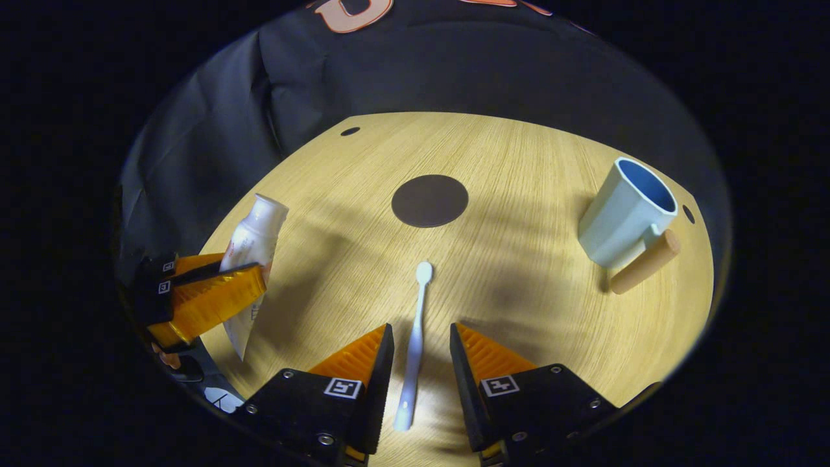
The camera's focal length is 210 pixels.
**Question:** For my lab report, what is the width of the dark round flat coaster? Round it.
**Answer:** 0.09 m

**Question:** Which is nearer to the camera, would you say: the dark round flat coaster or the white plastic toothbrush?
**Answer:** the white plastic toothbrush

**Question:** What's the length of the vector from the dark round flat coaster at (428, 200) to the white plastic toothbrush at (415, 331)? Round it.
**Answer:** 0.16 m

